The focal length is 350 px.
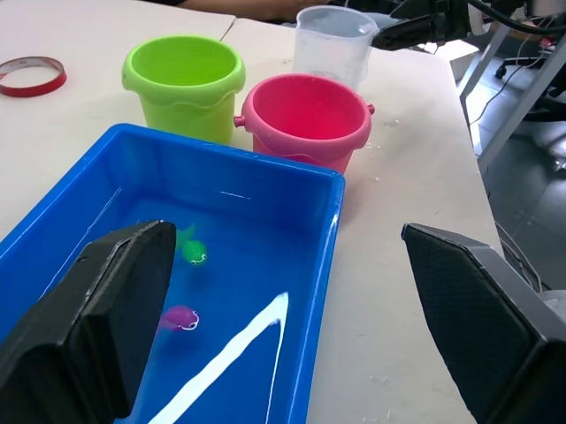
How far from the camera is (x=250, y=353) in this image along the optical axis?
0.23 meters

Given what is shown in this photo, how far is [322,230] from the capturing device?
226 mm

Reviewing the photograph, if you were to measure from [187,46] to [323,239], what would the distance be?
25.6 cm

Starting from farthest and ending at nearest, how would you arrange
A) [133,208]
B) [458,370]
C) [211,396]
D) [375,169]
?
[375,169], [133,208], [211,396], [458,370]

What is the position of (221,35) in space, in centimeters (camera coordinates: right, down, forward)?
(-9.9, -29.9, 59.0)

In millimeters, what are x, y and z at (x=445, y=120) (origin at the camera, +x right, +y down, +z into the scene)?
(236, -129, 491)

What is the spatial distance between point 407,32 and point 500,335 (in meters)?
0.42

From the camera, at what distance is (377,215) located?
346 millimetres

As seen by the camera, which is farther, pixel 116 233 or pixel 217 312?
pixel 217 312

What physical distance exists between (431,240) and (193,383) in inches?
7.20

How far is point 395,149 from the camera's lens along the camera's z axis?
43.4 cm

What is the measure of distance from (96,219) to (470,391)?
10.41 inches

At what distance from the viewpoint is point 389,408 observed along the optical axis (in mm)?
225

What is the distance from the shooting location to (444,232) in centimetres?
8.6

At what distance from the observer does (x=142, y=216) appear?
294 millimetres

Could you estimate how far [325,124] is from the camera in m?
0.35

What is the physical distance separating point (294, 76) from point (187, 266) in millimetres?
204

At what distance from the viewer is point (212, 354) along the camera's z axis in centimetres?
22.2

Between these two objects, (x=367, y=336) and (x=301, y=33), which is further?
(x=301, y=33)

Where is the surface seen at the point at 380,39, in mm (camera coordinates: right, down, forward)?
(122, -208, 416)

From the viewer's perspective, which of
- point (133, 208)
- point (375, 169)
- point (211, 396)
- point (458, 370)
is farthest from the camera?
point (375, 169)

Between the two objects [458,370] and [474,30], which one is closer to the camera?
[458,370]

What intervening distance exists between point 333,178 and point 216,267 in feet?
0.37
